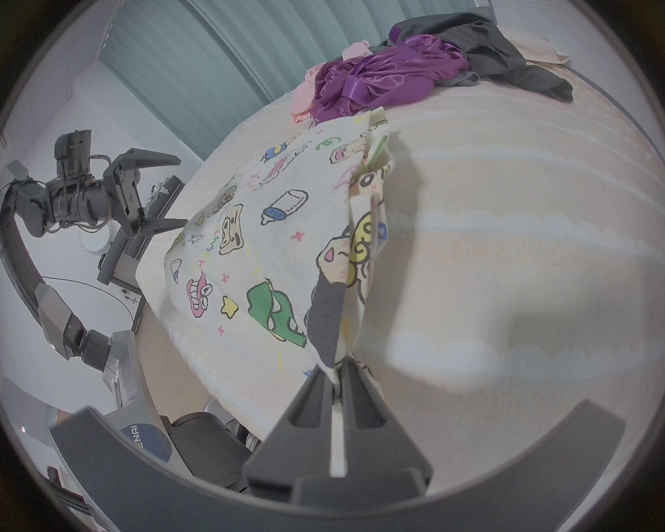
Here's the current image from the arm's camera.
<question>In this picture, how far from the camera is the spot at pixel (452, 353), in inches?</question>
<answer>roughly 2.8 inches</answer>
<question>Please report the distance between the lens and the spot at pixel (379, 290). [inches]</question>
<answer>roughly 4.0 inches</answer>
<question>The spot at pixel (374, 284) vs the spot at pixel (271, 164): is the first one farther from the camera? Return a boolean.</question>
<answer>false</answer>
